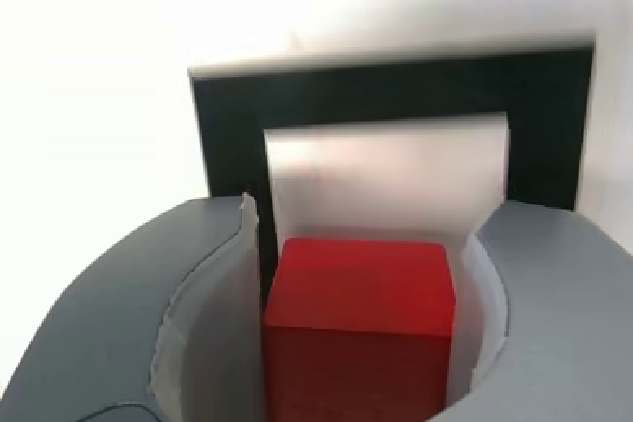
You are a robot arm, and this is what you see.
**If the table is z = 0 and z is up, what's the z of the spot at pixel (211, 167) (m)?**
0.000 metres

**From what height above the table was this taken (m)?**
0.162 metres

